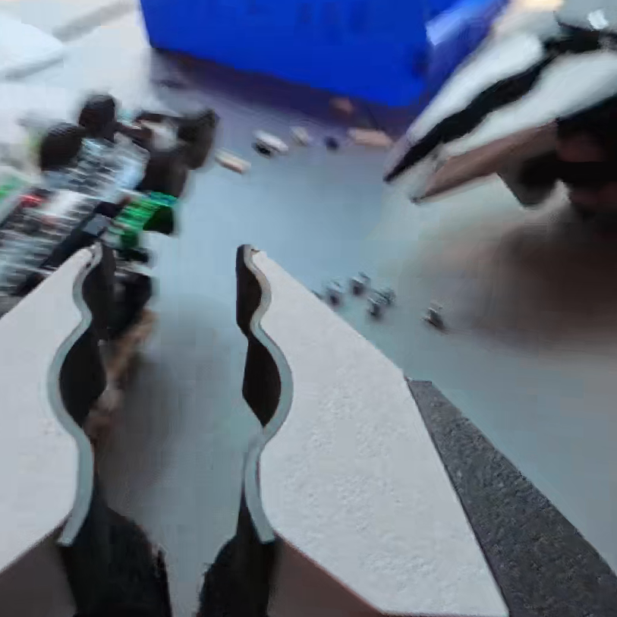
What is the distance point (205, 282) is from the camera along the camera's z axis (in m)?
0.333

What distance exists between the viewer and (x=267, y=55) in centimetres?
51.8

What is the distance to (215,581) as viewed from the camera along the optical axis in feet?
0.695

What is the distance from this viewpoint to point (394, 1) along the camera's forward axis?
1.431 ft

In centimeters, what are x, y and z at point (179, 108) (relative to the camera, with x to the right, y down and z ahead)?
(-11.2, -16.1, 48.3)

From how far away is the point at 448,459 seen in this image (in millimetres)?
87

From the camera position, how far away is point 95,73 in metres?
0.527

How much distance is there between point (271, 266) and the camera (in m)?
0.127

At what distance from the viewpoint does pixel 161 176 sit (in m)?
0.249

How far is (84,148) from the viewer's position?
0.903 feet
